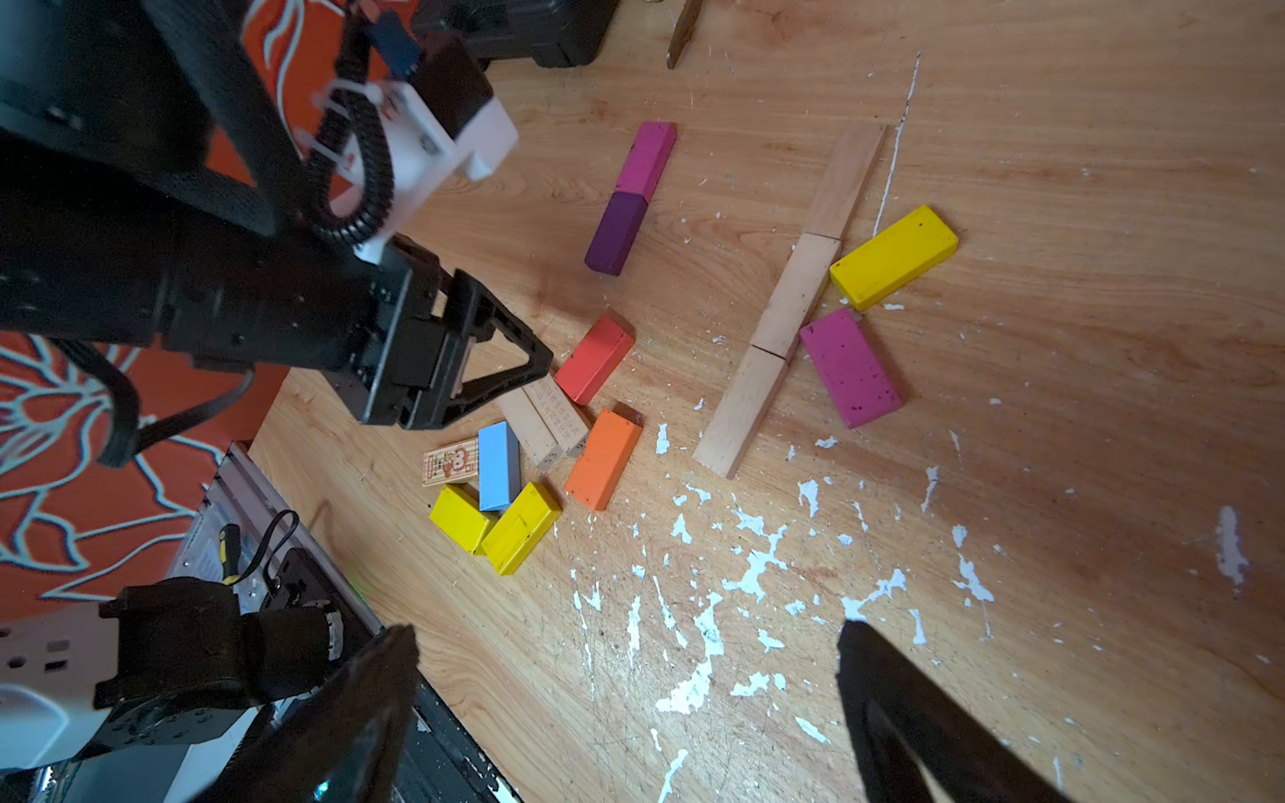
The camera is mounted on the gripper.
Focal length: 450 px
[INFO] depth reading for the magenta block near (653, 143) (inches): 14
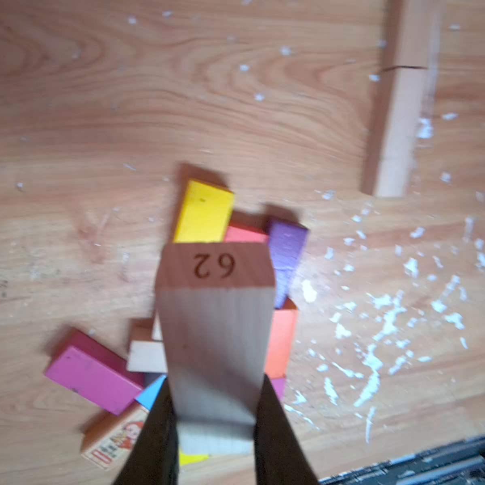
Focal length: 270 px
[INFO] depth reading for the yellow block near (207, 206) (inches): 7
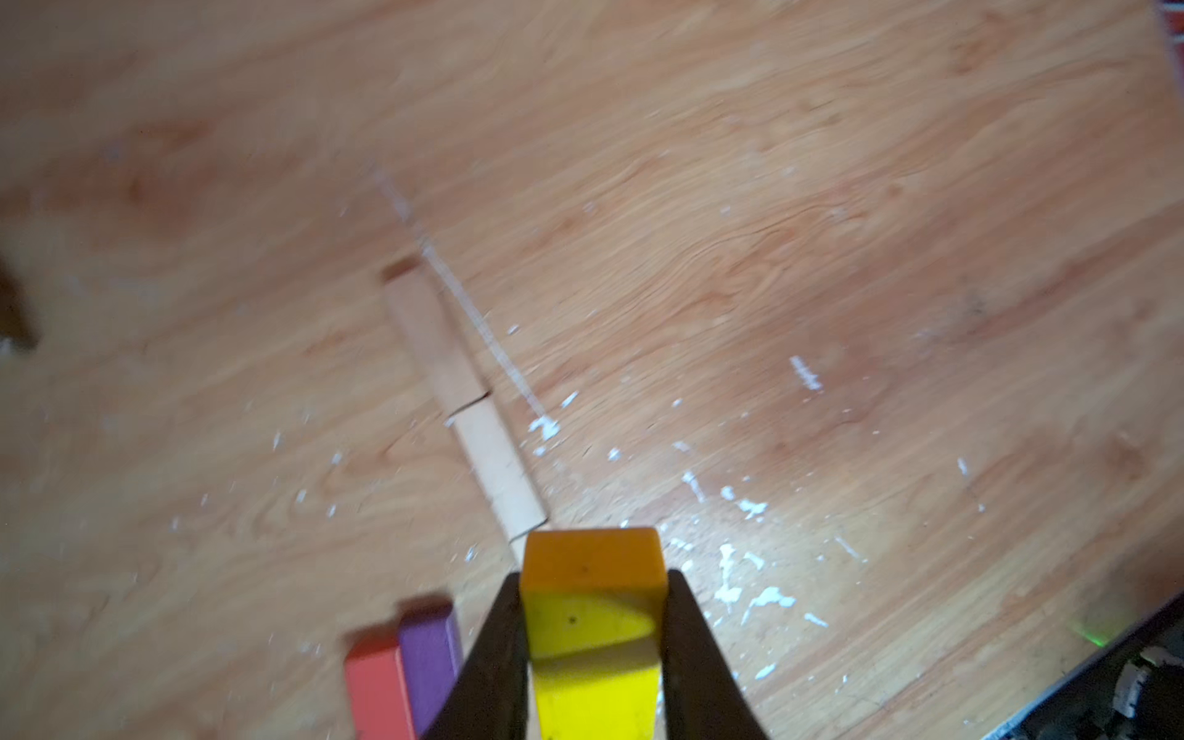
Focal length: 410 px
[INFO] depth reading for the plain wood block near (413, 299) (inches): 9
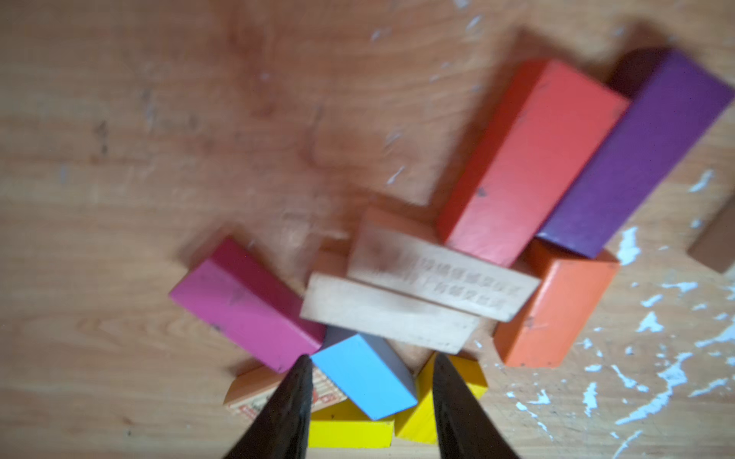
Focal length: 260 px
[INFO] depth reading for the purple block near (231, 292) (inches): 4
